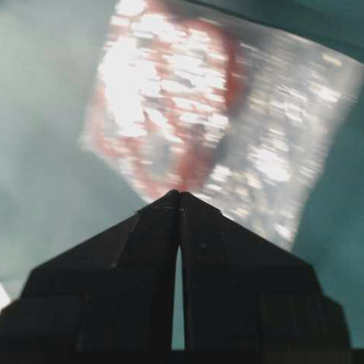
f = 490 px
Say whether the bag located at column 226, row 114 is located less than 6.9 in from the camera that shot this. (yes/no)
no
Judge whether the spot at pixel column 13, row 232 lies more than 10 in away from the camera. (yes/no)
yes
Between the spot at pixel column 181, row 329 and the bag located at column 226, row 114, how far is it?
roughly 5.9 in
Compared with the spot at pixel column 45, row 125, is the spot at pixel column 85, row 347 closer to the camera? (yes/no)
yes
